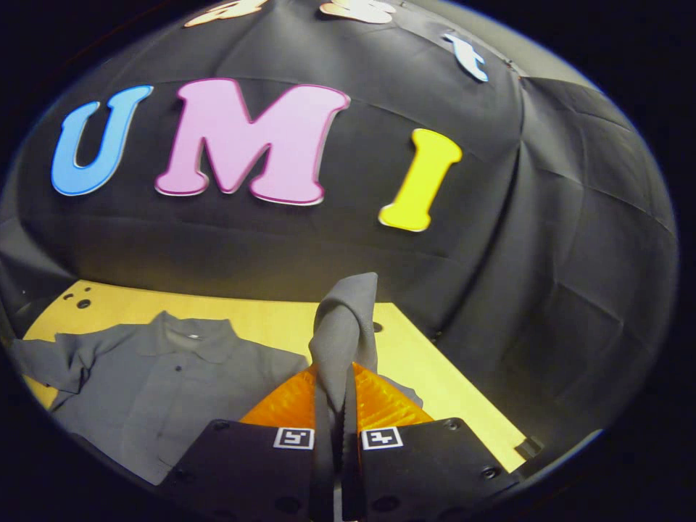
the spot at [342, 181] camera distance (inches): 19.2
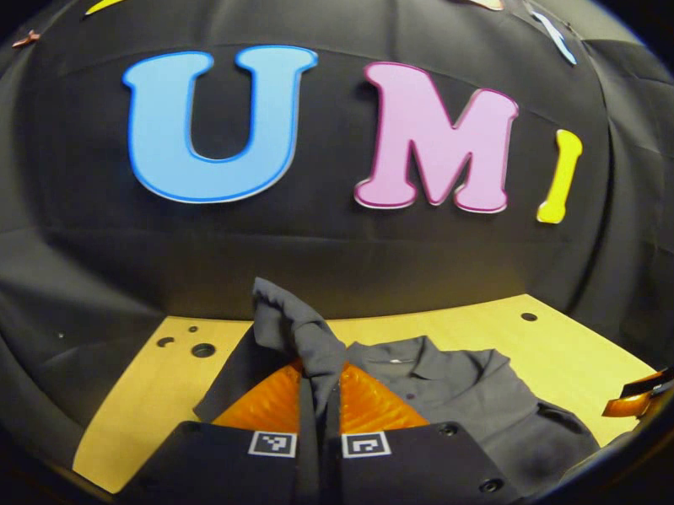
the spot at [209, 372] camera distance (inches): 16.6
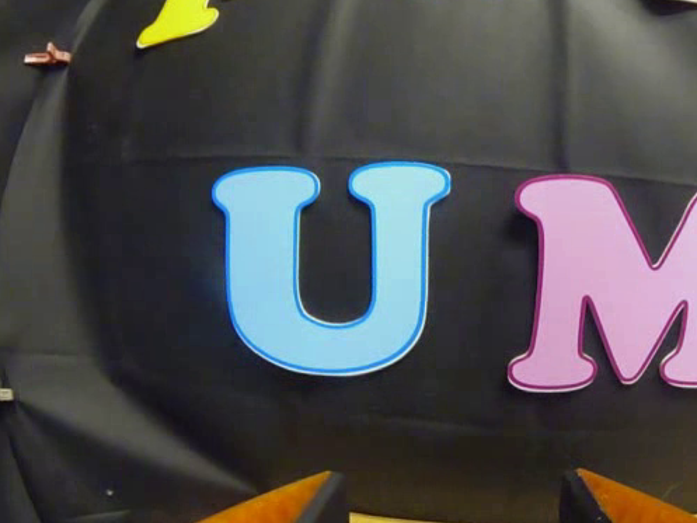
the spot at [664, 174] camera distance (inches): 8.9
